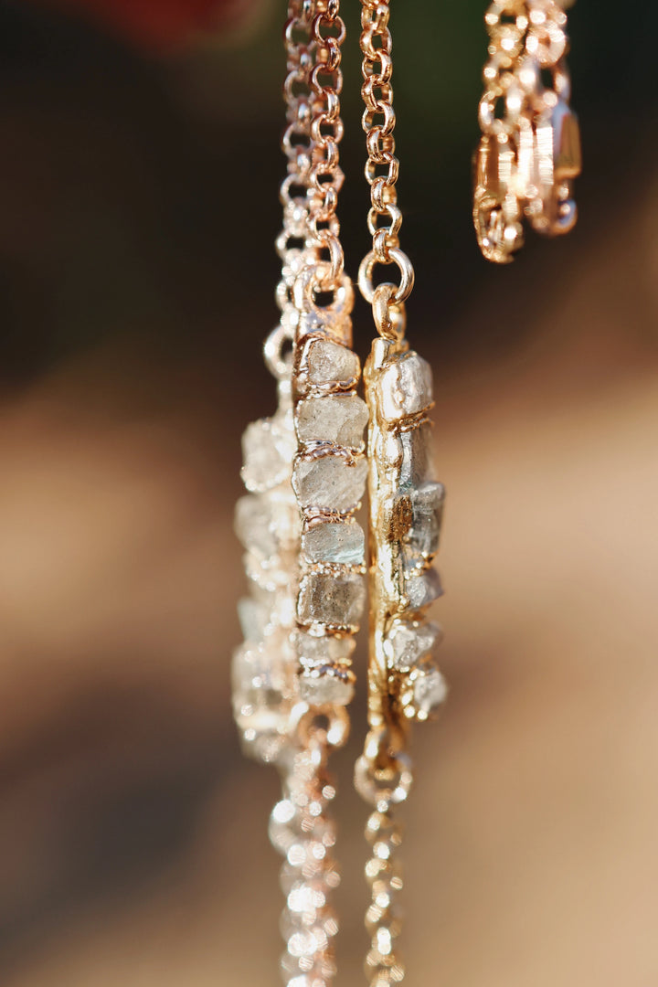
Operator: Please tell me the depth of the cluster of rough stones at (327, 507) as seen from the camera. In meters, please.
Robot: approx. 0.086 metres
Operator: the depth at the spot at pixel (393, 712)? In meters, please.
Robot: approx. 0.089 metres
Operator: Is the spot at pixel (407, 541) in excess of 0.045 metres from the lens?
Robot: yes
Operator: Need depth of the spot at pixel (364, 406) from the camera. In meters, please.
Robot: approx. 0.086 metres
Operator: Checking: how far is the spot at pixel (414, 475) from my camera right now? In meters, please.
Robot: approx. 0.085 metres
